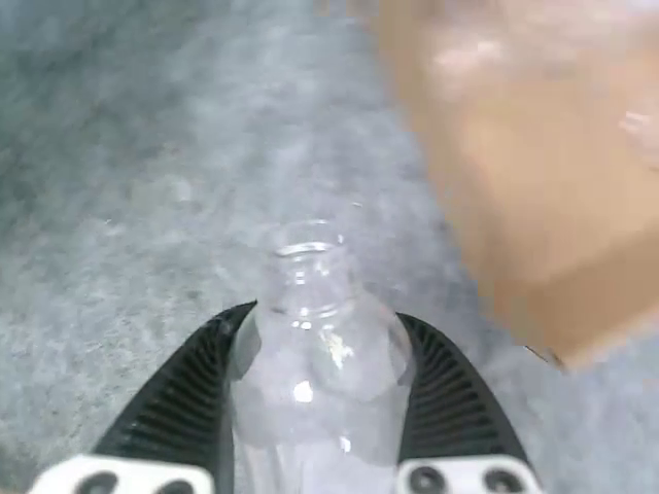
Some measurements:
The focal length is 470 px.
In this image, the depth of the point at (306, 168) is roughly 0.200 m.
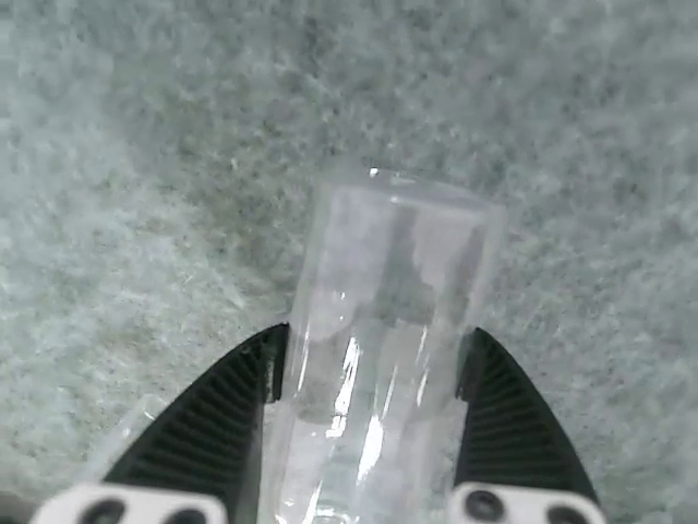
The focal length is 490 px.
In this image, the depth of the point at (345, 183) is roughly 0.125 m.
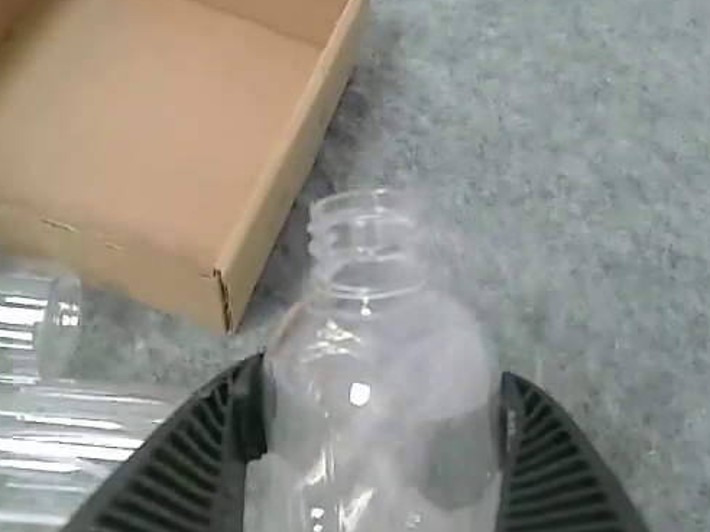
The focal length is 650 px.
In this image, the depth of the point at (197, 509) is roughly 0.094 m.
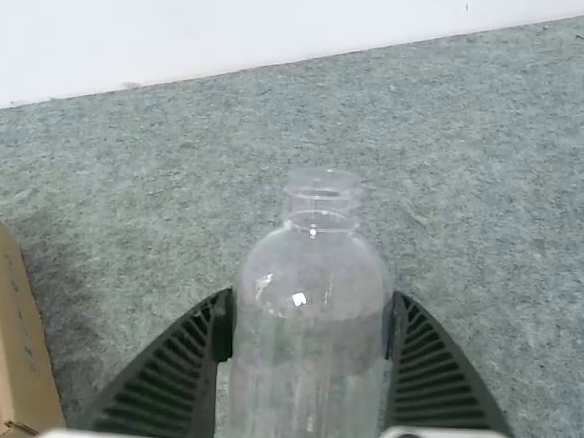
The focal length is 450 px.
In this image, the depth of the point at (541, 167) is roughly 0.284 m.
